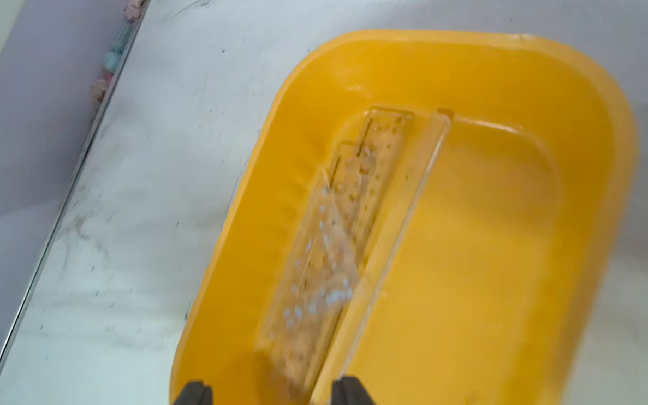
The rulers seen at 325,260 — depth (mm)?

251

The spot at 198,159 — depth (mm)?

333

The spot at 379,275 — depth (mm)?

233

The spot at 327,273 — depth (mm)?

248

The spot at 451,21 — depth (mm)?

256

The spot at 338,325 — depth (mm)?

237

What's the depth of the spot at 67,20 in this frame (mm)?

442

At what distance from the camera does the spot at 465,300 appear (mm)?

211

